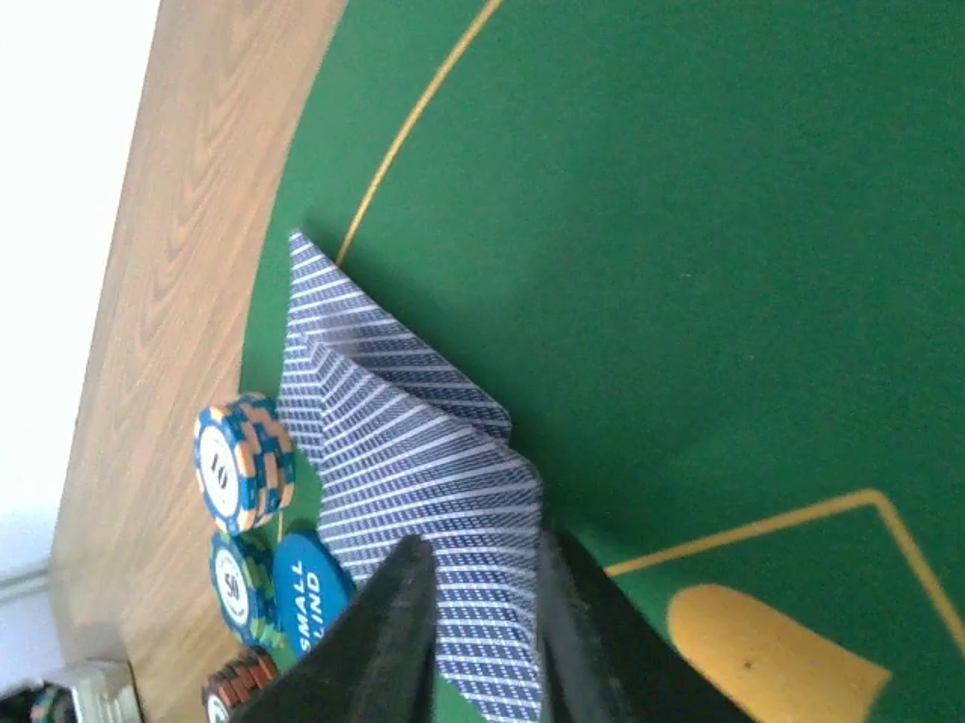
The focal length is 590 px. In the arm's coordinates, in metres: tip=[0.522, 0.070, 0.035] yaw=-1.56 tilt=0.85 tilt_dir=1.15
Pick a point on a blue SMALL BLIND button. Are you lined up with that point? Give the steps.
Blue SMALL BLIND button: at (303, 595)
Going straight down, the gripper lands at: (527, 548)
Gap right in the picture ≈ -0.093 m
Gap up in the picture ≈ -0.047 m
Picture right, in the arm's axes = (cos(yaw), sin(yaw)) = (cos(-1.56), sin(-1.56)) = (0.011, -1.000)
Picture up, in the arm's axes = (-sin(yaw), cos(yaw)) = (1.000, 0.011)
Move = gap right × picture right + gap up × picture up = -0.093 × (0.011, -1.000) + (-0.047) × (1.000, 0.011) = (-0.048, 0.092) m
Target = tip + move = (0.522, 0.070) + (-0.048, 0.092) = (0.474, 0.162) m
Length of the move = √((-0.048)² + 0.092²) = 0.104 m
Lined up (within 0.02 m)? 0.104 ≥ 0.02, so no
